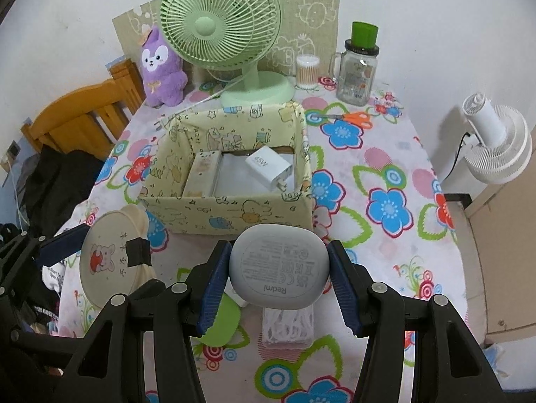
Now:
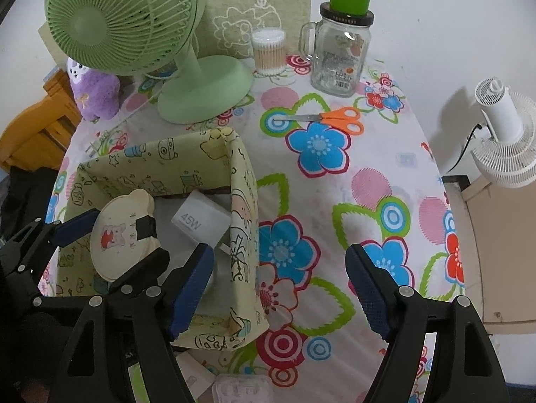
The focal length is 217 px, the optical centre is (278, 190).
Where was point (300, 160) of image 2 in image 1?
[330, 139]
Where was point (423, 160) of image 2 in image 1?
[415, 147]
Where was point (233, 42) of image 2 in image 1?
[279, 63]
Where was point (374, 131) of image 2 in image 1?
[380, 127]
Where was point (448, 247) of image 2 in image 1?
[437, 201]
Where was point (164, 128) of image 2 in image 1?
hidden
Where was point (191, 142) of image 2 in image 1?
[273, 107]
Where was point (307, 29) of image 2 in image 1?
[334, 57]
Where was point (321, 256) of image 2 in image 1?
[346, 193]
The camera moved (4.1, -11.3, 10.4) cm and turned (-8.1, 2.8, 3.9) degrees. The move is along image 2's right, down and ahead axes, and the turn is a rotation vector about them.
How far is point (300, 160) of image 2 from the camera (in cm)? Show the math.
Same point in image 1: (330, 139)
Lens distortion: small
With the camera's turn undone = (330, 139) rotated by (8.1, -2.8, -3.9) degrees = (316, 103)
Disparity in y = 103 - 160 = -57 px
Pixels from centre = 103 - 190 = -87 px
Depth = (focal length * move down - pixels from centre * move ahead) / disparity = (217 * (-11.3) - (-87) * 10.4) / (-57) = (-2452.1 - (-904.8)) / (-57) = -1547.3 / (-57) = 27.1 cm
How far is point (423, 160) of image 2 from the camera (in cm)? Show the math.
Same point in image 1: (415, 147)
Lens distortion: too large to triangulate
Depth by eye: about 25.8 cm
